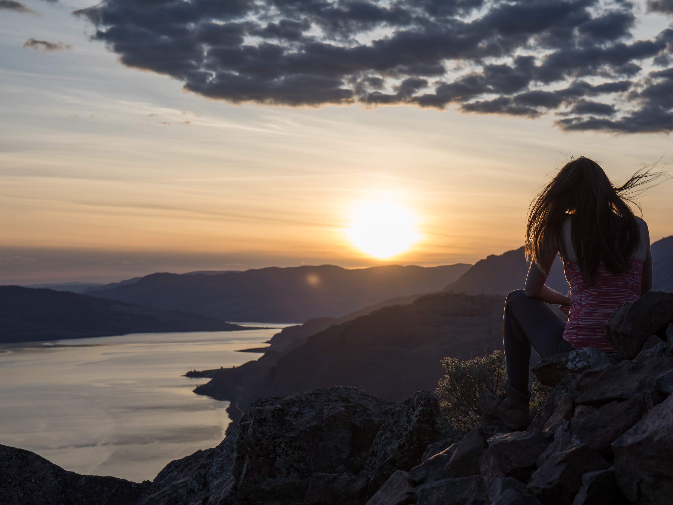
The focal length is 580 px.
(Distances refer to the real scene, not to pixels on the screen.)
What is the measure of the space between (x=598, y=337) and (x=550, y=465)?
190 centimetres

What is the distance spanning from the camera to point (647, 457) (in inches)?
120

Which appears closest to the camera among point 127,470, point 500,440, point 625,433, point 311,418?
point 625,433

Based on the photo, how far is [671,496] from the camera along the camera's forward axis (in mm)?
2979

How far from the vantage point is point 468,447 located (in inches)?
171

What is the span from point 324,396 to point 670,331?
170 inches

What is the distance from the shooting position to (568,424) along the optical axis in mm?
3812

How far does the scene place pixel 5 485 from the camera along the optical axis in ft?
26.0

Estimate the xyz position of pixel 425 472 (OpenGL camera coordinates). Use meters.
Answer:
(0.72, -1.76, -4.64)

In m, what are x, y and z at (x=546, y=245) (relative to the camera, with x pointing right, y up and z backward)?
(1.82, 0.06, -5.03)

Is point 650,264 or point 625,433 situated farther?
point 650,264

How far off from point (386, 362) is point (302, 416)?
68919 mm

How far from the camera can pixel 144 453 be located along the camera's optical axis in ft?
236

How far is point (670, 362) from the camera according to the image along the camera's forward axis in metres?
4.05

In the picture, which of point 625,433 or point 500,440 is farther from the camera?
point 500,440

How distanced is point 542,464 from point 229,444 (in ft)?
16.6

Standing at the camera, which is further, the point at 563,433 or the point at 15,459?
the point at 15,459

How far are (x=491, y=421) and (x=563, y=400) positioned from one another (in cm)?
195

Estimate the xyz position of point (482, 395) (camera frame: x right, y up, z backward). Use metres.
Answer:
(1.48, -1.45, -5.87)

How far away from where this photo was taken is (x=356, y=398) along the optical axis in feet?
25.0

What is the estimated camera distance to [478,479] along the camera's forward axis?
4015 mm

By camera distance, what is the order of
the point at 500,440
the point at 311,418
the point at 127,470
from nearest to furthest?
the point at 500,440, the point at 311,418, the point at 127,470

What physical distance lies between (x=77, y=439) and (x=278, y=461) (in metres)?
82.8
